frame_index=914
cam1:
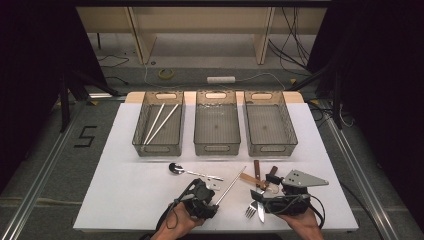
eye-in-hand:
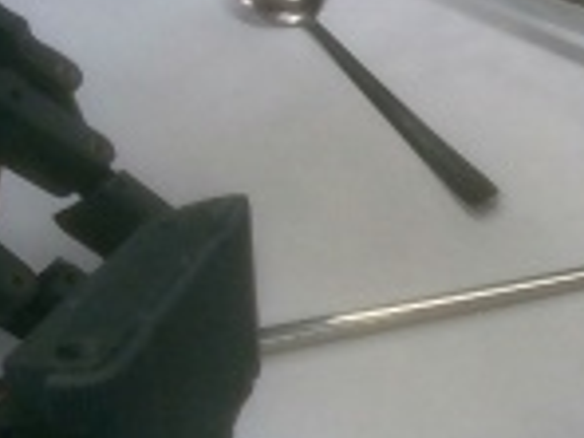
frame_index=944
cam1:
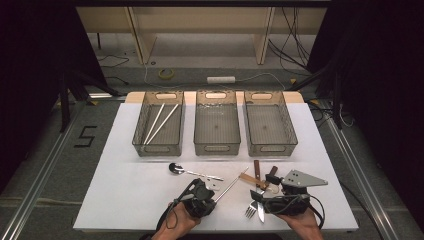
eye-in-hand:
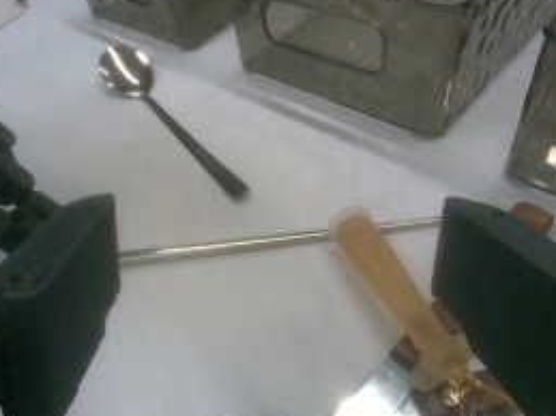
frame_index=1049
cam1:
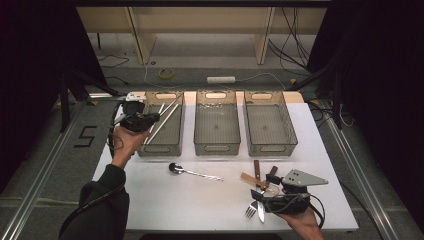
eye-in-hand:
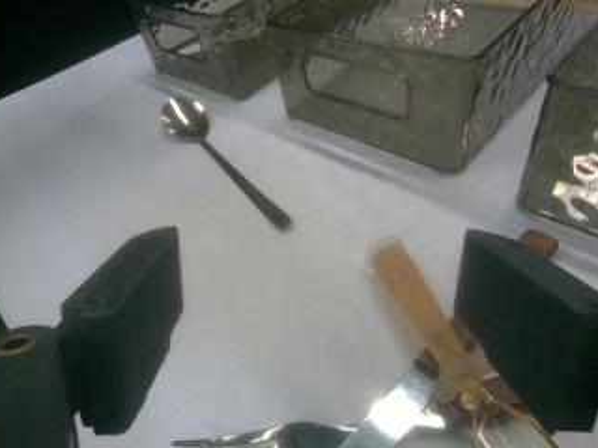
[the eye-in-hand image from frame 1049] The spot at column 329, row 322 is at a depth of 201mm.
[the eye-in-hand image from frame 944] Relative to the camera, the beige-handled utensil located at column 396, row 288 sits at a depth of 185mm.
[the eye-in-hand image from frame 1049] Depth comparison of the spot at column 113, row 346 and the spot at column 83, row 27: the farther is the spot at column 83, row 27.
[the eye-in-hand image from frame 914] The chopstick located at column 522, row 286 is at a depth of 221mm.
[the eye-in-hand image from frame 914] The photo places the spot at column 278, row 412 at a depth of 221mm.
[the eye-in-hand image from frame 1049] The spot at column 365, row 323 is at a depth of 197mm.
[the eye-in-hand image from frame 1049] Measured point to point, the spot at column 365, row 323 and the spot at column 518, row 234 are 97mm apart.
